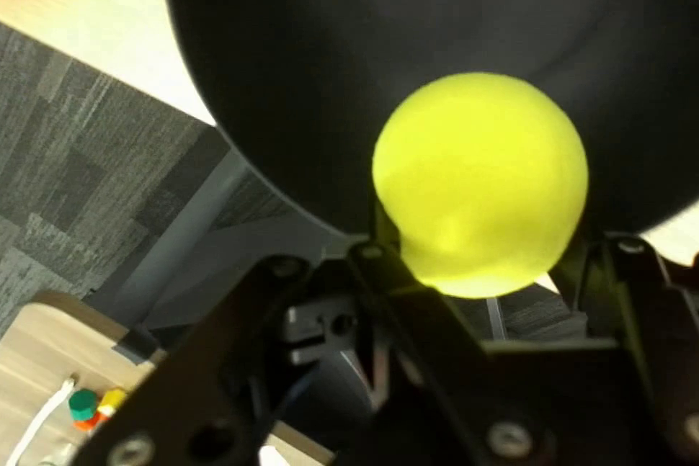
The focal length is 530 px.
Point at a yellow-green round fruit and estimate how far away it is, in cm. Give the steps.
Pixel: (481, 164)
Endpoints: (442, 78), (526, 286)
Apparent size = √((526 - 442)² + (286 - 78)²) = 224 px
True size ≈ 6.2 cm
Distance = focal length · true size / apparent size = 530 · 6.2 / 224 = 14.7 cm
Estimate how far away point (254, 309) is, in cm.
10.4
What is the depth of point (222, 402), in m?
0.08
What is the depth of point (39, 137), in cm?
156.9
